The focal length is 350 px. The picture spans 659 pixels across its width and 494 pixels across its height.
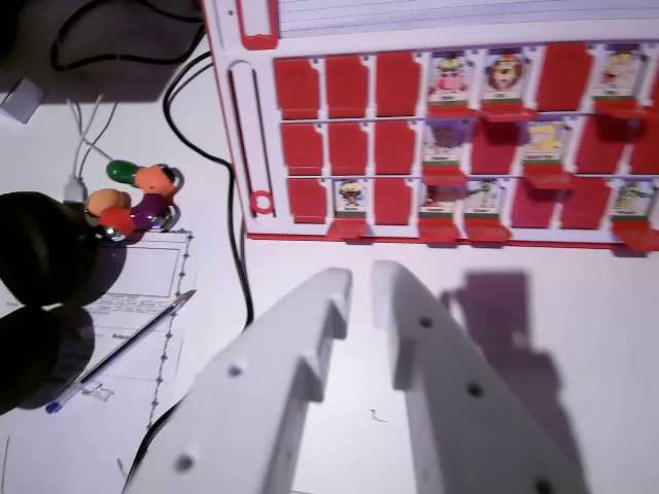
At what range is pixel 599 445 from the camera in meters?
0.220

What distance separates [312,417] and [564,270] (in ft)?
0.677

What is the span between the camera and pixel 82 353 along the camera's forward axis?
0.291 metres

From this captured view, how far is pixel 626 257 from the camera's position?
9.83 inches

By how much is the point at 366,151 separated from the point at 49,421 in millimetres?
320

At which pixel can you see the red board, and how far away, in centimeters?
(240, 124), 25.0 centimeters

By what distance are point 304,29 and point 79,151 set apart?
274 millimetres

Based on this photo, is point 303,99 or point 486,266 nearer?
point 303,99

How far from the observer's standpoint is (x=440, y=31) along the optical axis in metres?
0.204

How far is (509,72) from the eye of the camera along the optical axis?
0.209 meters

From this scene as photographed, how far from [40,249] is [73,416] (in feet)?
0.434

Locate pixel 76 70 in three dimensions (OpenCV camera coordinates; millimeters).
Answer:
(-275, -178, 386)

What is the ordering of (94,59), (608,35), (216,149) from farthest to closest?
(94,59) → (216,149) → (608,35)

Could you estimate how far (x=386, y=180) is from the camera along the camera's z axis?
0.823 feet

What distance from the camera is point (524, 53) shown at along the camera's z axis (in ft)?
0.665

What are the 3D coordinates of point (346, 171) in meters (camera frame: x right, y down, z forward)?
(0.011, -0.044, 0.252)

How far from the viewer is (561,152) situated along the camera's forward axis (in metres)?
0.225

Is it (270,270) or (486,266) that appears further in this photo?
(270,270)
